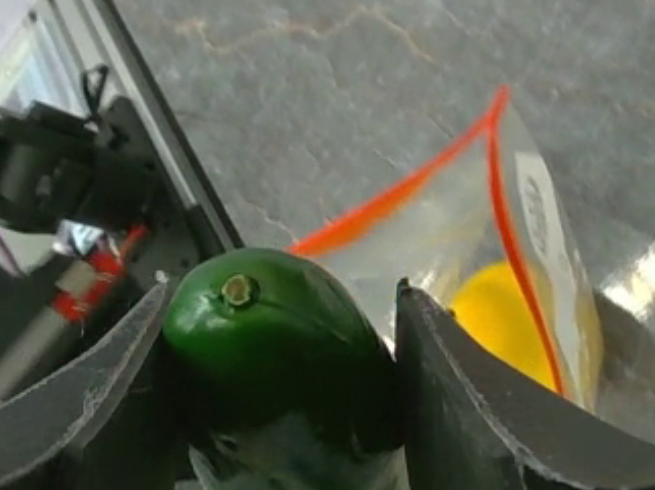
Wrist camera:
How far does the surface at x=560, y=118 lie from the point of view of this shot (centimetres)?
43.4 centimeters
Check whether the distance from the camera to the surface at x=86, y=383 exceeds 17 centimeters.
No
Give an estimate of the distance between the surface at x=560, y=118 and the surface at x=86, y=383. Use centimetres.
38.1 centimeters
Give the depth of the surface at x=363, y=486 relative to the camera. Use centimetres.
12.8 centimeters
